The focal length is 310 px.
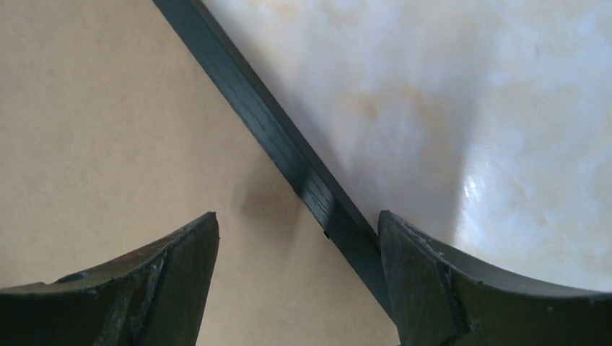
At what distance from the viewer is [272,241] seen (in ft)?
0.56

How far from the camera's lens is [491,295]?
0.06 metres

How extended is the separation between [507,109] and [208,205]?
0.15m

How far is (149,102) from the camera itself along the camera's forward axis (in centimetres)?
17.3

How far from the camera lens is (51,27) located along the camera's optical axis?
0.593 feet

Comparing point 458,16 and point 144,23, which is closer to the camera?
point 458,16

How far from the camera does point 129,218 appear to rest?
19.8 centimetres

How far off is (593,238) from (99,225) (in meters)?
0.27

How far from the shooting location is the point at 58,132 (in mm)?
198

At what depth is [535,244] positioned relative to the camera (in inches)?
5.23

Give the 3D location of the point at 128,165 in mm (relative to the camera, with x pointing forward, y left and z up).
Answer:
(188, 108, 6)

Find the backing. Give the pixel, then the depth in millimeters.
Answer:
(108,130), 186 millimeters

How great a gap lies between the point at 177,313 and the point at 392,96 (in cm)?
11.7

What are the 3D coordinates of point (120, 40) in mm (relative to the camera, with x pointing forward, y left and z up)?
(169, 102, 74)

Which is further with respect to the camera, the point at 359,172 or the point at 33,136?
the point at 33,136

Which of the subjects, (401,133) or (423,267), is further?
(401,133)

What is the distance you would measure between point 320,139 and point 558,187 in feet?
0.33

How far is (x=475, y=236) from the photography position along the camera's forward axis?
14.0 centimetres
